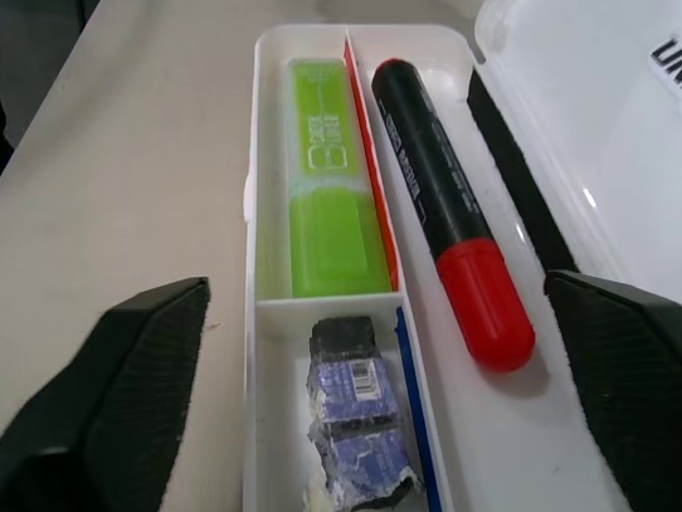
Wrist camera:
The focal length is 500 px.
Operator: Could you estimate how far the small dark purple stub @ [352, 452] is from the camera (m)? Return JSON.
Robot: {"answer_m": 0.098}
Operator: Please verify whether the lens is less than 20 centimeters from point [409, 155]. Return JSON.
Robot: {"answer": true}
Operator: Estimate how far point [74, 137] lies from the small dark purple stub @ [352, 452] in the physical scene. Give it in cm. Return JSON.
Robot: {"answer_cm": 15.9}
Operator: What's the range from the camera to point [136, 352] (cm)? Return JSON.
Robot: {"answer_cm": 6.7}
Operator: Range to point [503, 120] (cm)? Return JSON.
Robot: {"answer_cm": 17.2}
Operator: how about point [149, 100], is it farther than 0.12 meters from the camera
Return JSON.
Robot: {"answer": true}
